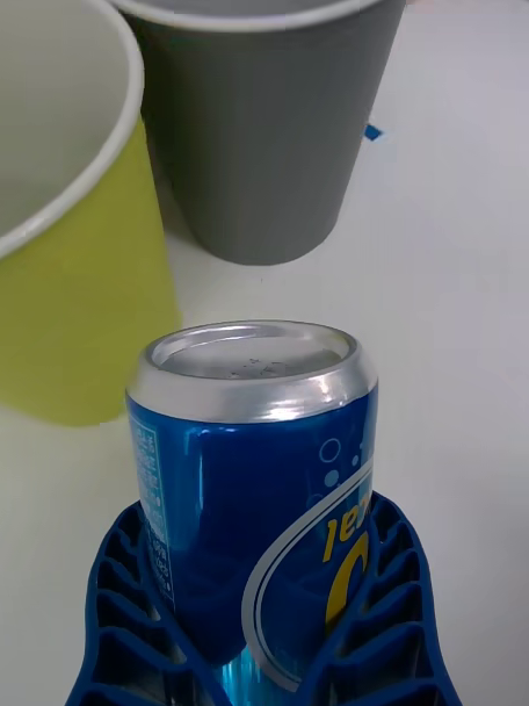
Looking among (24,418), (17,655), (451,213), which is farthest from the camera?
(451,213)

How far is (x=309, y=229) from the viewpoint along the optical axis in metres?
0.387

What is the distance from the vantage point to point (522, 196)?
43.5 centimetres

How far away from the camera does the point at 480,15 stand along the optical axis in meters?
0.556

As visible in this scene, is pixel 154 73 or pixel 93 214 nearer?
pixel 93 214

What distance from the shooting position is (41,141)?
0.295 metres

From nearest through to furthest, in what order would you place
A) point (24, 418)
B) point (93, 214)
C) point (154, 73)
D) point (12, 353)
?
point (93, 214) < point (12, 353) < point (154, 73) < point (24, 418)

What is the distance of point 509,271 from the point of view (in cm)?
40.0

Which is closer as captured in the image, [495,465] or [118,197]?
[118,197]

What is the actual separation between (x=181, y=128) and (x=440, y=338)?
25.4 centimetres

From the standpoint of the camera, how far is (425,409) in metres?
0.352

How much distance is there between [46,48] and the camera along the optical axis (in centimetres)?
24.3

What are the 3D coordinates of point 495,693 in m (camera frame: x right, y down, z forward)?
(0.139, 0.205, 0.273)

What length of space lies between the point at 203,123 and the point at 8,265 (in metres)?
0.162

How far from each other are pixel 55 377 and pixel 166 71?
0.179 metres

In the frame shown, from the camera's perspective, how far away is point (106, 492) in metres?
0.338

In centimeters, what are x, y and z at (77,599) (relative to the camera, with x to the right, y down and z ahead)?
(-12.7, 16.8, 30.9)

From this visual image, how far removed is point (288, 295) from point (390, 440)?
0.491ft

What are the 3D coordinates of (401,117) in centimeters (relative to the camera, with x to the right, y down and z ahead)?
(14.8, -25.4, 48.7)

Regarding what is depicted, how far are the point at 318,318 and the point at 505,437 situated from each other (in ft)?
0.558

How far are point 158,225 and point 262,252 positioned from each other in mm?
147

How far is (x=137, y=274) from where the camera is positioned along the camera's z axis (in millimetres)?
248

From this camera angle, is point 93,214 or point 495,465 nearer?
point 93,214
